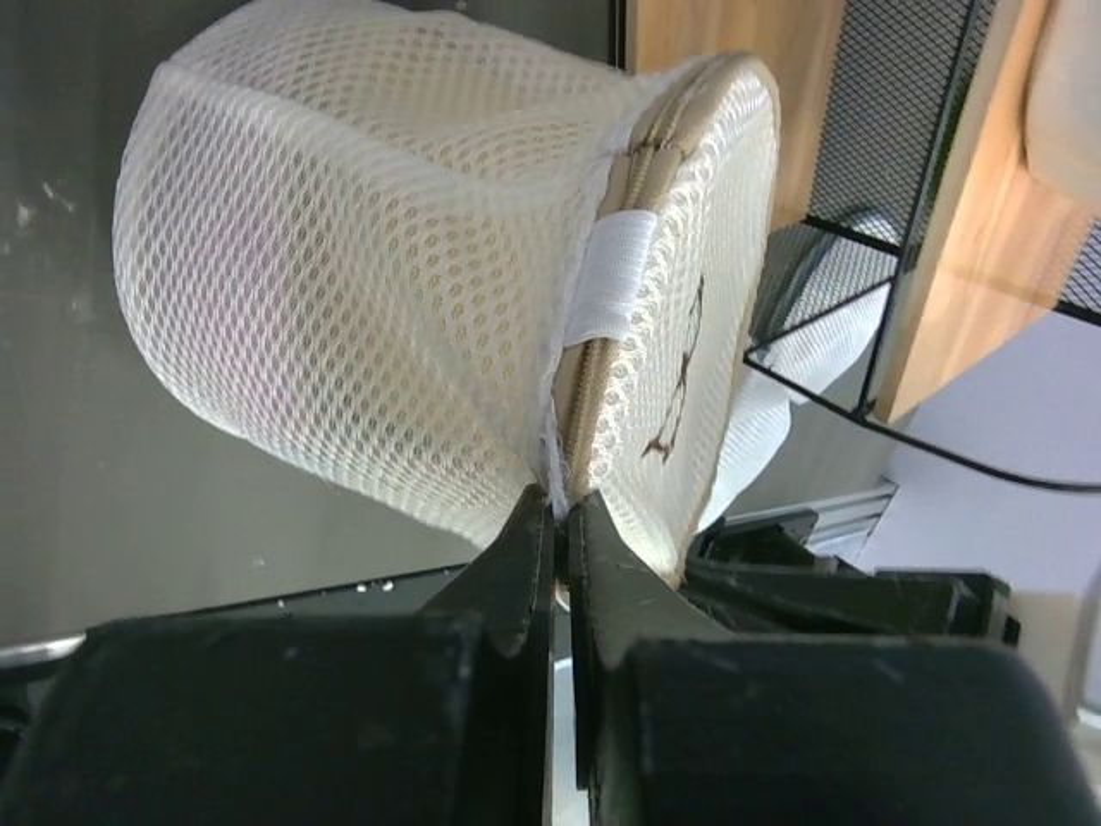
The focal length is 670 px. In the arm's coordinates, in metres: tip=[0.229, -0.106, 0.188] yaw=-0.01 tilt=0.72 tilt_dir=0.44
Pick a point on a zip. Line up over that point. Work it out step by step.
Zip: at (589, 382)
Going straight down, the gripper lands at: (293, 272)
Gap right in the image ≈ 0.005 m
Gap up in the image ≈ 0.030 m, after correcting for the viewing angle (in raw pixels, the point is below the landing spot)
Image right, in the arm's axes = (cos(yaw), sin(yaw)) = (cos(-0.01), sin(-0.01)) = (1.000, -0.010)
Image up, in the arm's axes = (-sin(yaw), cos(yaw)) = (0.010, 1.000)
Move = gap right × image right + gap up × image up = 0.005 × (1.000, -0.010) + 0.030 × (0.010, 1.000) = (0.005, 0.030) m
Target = tip + move = (0.229, -0.106) + (0.005, 0.030) = (0.234, -0.076) m
Length of the move = √(0.005² + 0.030²) = 0.030 m
Lined up before the move (within 0.02 m)? 0.030 ≥ 0.02, so no
